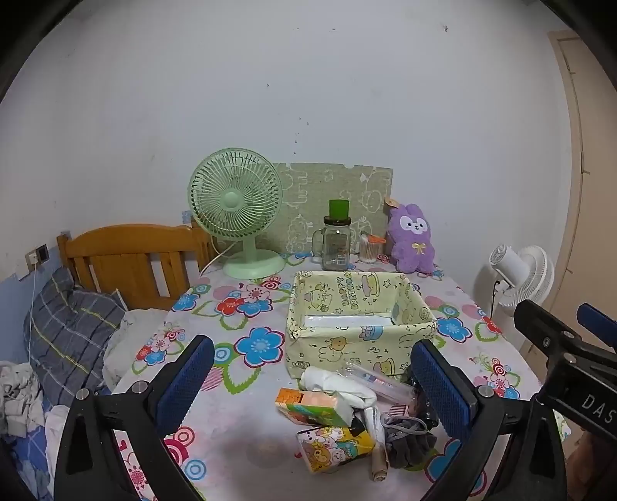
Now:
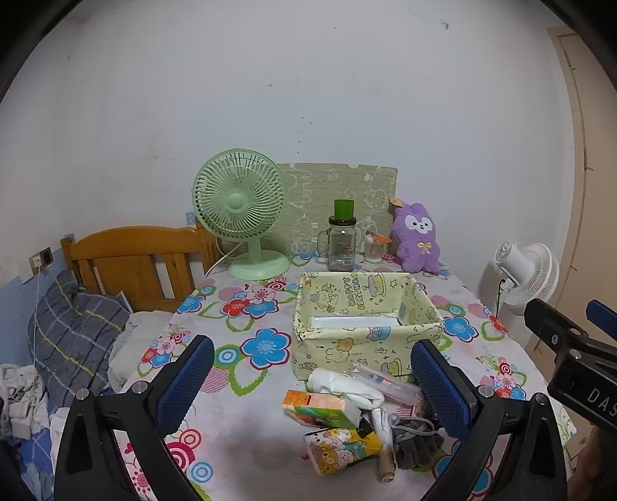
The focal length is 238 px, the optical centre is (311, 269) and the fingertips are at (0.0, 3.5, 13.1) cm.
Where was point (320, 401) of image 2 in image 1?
[313, 399]
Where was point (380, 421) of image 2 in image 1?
[372, 419]
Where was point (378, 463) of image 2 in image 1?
[371, 462]
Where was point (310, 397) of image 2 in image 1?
[303, 395]
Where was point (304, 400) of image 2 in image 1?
[296, 398]
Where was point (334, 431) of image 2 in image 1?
[327, 430]
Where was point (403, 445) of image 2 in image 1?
[396, 444]
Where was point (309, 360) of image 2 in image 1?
[302, 359]
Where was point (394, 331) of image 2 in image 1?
[387, 330]
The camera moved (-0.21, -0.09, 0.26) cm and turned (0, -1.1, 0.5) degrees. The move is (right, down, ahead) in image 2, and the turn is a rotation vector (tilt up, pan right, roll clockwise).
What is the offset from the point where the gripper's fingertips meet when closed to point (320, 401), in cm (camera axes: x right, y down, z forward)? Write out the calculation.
Match in image 1: (313, 399)
Lens distortion: too large to triangulate
Estimated depth: about 21.0 cm
Right of the camera: about 1.0 cm
Down from the camera: about 13.1 cm
From the fingertips = (right, down, depth) - fingertips = (1.0, 13.1, 21.0) - (0.0, 3.5, 13.1) = (1.0, 9.6, 7.9) cm
Would closing now pinch that exact spot? no
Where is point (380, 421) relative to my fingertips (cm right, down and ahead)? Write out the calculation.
Match in image 1: (372, 419)
Lens distortion: too large to triangulate
Estimated depth: about 21.8 cm
Right of the camera: about 7.7 cm
Down from the camera: about 16.9 cm
From the fingertips = (right, down, depth) - fingertips = (7.7, 16.9, 21.8) - (0.0, 3.5, 13.1) = (7.7, 13.4, 8.7) cm
Would closing now pinch that exact spot? no
